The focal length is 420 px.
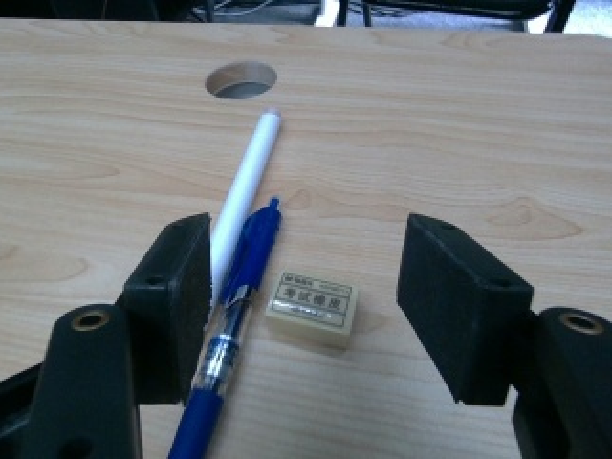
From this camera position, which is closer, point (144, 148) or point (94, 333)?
point (94, 333)

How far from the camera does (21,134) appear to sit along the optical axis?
0.252 meters

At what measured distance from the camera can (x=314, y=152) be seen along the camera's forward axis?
23.2cm

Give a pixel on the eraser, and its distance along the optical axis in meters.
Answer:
[312,310], 0.155 meters

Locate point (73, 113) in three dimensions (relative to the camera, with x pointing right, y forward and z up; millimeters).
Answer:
(-156, 265, 78)

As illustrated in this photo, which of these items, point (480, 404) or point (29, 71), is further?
point (29, 71)

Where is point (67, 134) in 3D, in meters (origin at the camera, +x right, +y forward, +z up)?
(-0.151, 0.250, 0.060)

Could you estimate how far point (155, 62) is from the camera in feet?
1.006

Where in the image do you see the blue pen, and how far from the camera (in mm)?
[230,335], 151 mm

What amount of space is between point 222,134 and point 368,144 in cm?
8.5

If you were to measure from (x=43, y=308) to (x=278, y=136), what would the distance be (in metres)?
0.151

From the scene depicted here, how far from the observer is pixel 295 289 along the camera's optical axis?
0.161 meters

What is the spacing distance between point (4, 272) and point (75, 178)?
0.213ft

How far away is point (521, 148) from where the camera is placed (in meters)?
0.230

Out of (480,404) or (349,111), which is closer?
(480,404)

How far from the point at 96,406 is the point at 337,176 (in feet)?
0.597

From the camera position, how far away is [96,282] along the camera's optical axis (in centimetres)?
17.8

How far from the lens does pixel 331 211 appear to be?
0.669ft

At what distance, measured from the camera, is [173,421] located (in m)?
0.141
